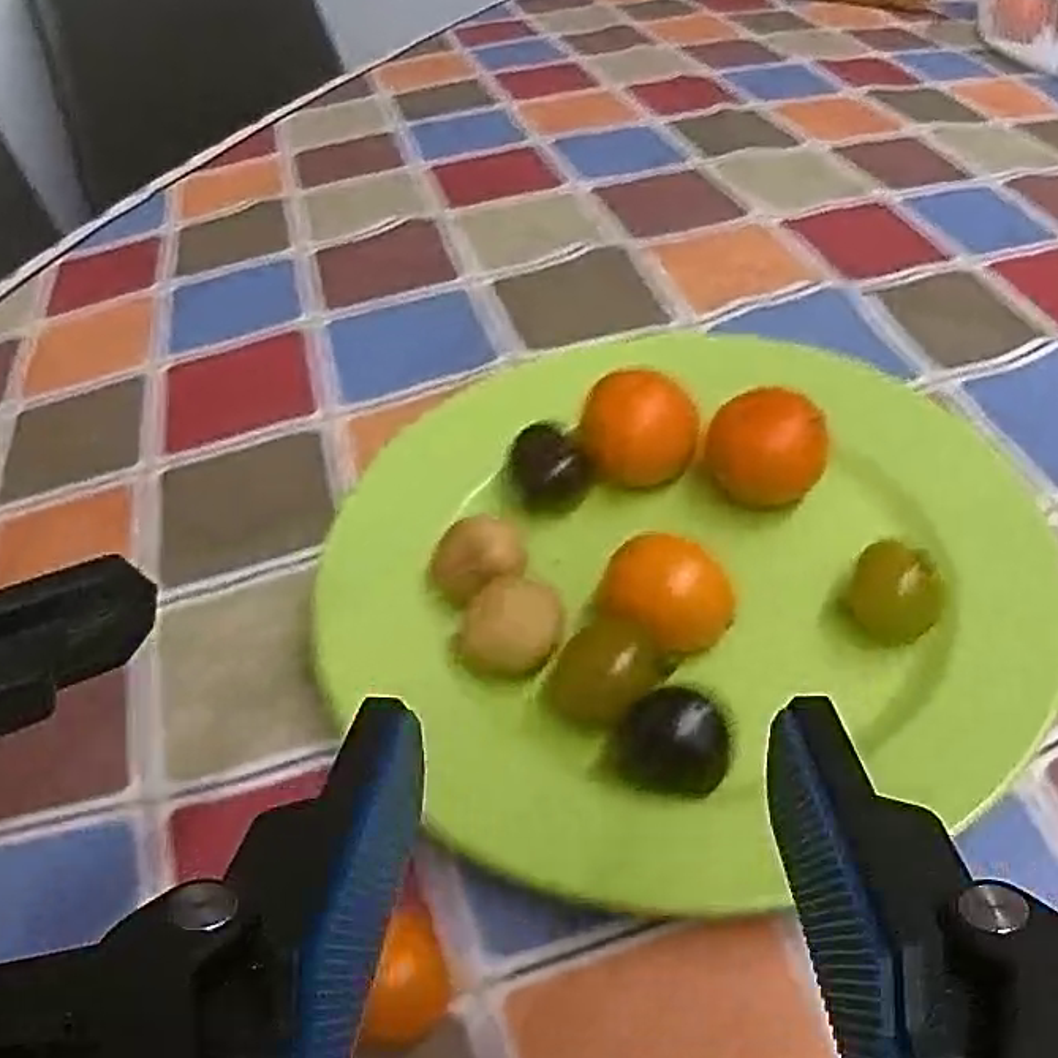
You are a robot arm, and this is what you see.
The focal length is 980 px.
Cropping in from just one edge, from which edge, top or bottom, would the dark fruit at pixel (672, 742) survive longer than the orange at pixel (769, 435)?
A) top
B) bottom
A
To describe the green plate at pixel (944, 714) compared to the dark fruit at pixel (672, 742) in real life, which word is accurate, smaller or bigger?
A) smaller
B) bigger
B
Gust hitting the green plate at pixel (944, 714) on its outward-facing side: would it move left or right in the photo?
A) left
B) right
A
